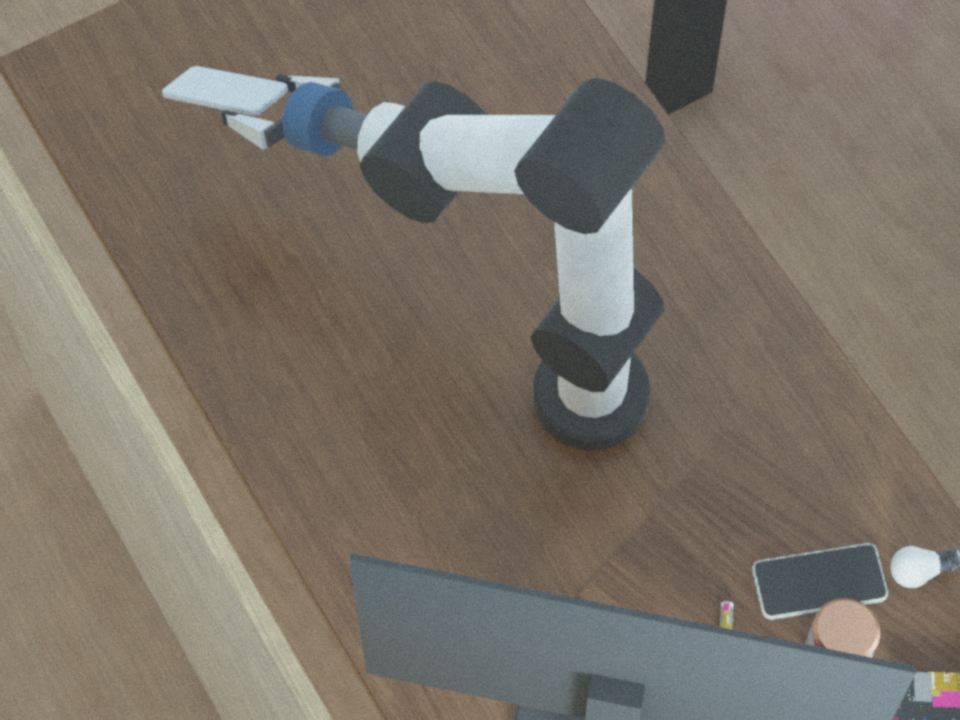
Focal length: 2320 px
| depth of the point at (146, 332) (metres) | 3.87 |
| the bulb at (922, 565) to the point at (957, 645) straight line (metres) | 0.10 |
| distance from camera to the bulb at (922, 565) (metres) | 2.67 |
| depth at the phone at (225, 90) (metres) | 2.74 |
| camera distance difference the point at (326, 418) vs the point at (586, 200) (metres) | 0.52 |
